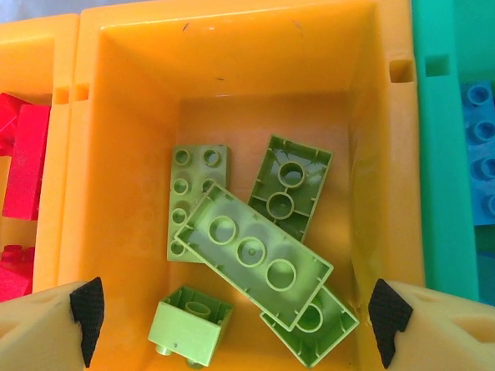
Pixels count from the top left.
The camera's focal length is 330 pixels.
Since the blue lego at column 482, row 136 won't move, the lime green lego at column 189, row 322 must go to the right in the image to meet it.
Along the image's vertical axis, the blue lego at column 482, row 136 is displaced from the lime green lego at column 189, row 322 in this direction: up.
